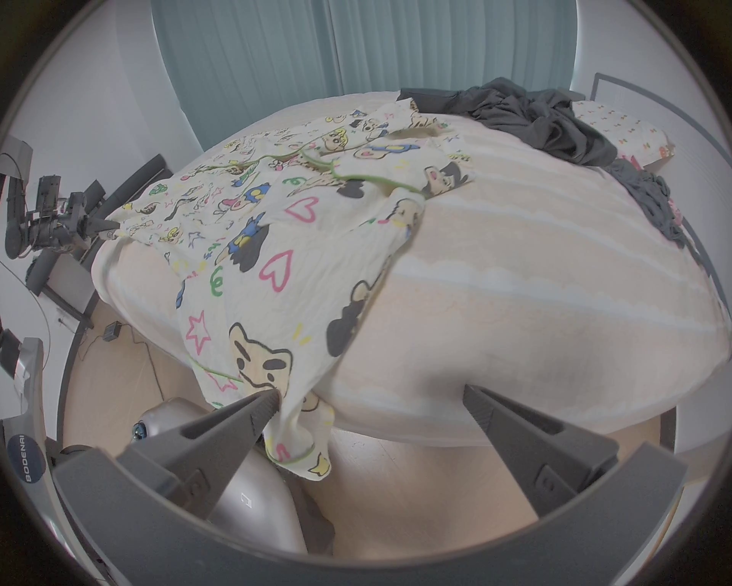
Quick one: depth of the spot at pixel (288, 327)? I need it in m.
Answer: Roughly 0.088 metres.
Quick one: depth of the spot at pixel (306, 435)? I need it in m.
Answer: Roughly 0.088 metres.
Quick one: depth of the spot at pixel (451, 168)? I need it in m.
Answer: Roughly 0.145 metres.
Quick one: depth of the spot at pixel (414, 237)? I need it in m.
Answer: Roughly 0.123 metres.
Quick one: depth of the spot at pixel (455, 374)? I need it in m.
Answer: Roughly 0.087 metres.
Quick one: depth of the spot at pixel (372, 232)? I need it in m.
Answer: Roughly 0.102 metres.
